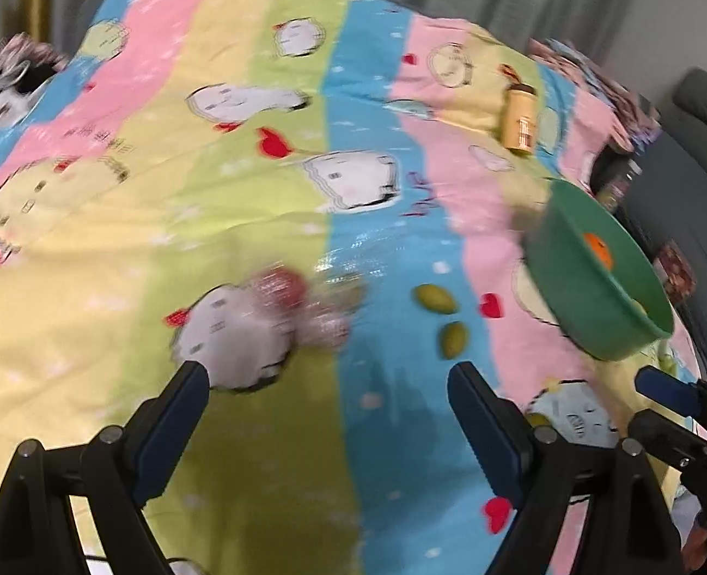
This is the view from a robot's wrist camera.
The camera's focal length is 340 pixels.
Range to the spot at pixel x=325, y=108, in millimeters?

422

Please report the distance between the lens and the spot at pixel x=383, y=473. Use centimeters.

15.2

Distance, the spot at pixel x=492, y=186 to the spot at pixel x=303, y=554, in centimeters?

44.0

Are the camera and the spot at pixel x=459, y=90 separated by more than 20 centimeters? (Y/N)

Y

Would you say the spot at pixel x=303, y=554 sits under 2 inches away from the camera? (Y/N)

N

